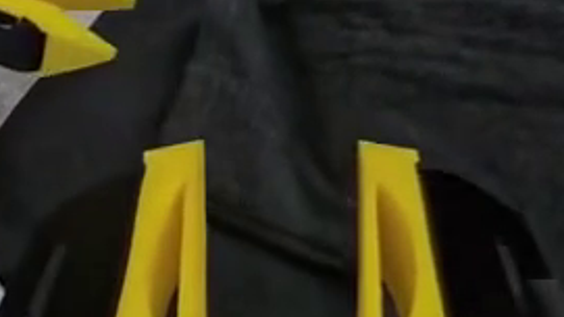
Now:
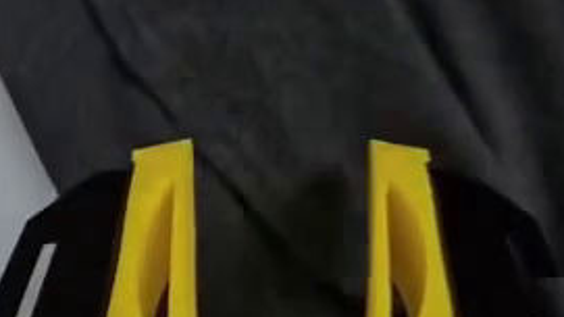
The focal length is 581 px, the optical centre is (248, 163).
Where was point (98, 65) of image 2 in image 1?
out of view
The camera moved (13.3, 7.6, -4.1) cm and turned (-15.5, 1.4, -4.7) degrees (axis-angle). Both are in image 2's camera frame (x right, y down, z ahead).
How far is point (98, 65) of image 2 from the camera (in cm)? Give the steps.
In image 1: out of view, so can't triangulate
Depth ≈ 24.2 cm
